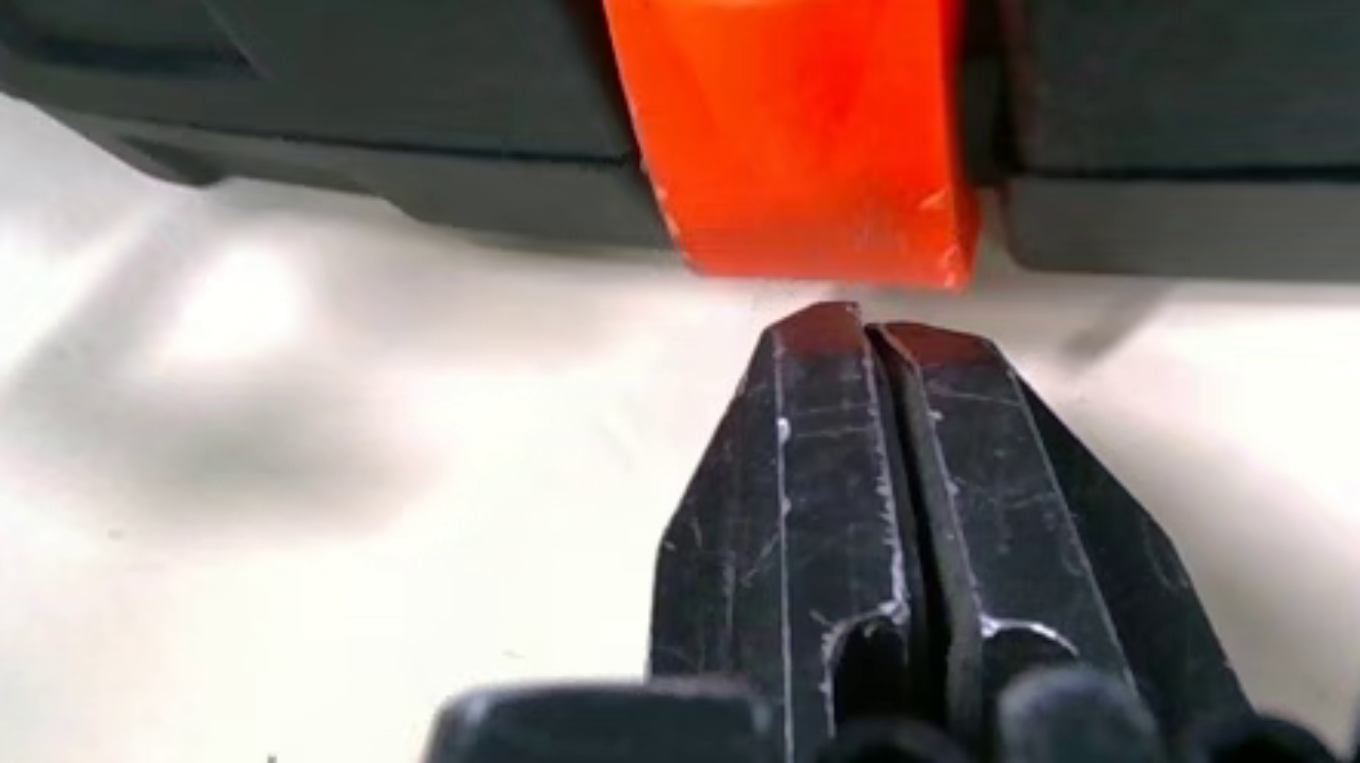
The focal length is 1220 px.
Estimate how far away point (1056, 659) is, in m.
0.064
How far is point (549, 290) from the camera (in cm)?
15.0
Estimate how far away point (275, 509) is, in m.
0.141
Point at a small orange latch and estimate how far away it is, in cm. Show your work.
Location: (786, 81)
Endpoints: (631, 102), (951, 88)
Size in pixels = √((951 − 631)² + (102 − 88)²) = 320 px
Physical size ≈ 2.7 cm
Depth = focal length × physical size / size in pixels = 1220 × 2.7 / 320 = 10.3 cm
